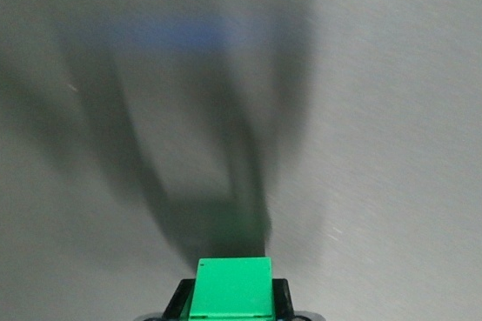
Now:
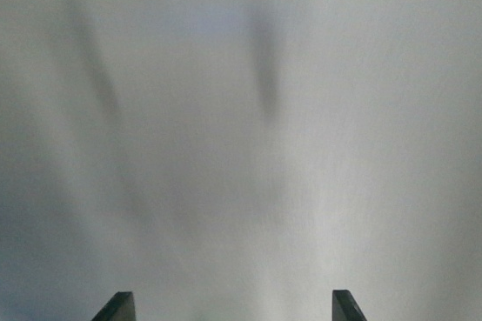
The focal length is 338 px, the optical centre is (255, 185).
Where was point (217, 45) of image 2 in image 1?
out of view
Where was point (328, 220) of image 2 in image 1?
out of view
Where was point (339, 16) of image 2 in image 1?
out of view
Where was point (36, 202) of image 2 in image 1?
out of view
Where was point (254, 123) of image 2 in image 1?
out of view
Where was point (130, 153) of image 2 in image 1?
out of view
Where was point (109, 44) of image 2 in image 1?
out of view
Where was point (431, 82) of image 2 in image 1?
out of view
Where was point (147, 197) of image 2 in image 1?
out of view
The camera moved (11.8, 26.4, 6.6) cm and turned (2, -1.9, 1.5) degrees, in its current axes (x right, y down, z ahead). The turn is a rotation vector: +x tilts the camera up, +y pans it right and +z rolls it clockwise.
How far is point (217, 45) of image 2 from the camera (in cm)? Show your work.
Match in image 1: out of view, so can't triangulate
Depth ≈ 18.8 cm
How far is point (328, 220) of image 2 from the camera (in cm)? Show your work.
Match in image 1: out of view, so can't triangulate
Depth ≈ 24.8 cm
